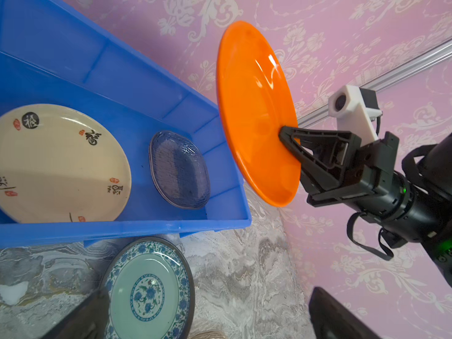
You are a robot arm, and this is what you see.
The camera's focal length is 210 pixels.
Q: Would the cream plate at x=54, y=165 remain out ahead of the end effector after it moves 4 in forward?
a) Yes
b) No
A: a) Yes
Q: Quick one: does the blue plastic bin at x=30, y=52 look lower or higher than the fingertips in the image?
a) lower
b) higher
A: b) higher
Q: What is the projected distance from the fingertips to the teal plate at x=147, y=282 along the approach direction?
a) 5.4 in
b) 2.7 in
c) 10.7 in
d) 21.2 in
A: a) 5.4 in
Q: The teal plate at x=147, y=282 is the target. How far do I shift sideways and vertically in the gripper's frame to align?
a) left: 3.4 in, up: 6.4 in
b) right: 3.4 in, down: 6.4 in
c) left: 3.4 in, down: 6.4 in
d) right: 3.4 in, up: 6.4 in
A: c) left: 3.4 in, down: 6.4 in
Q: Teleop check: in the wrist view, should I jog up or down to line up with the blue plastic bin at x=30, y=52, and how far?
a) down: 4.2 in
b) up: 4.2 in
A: b) up: 4.2 in
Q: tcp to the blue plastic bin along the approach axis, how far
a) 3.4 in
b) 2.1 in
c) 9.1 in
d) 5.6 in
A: c) 9.1 in
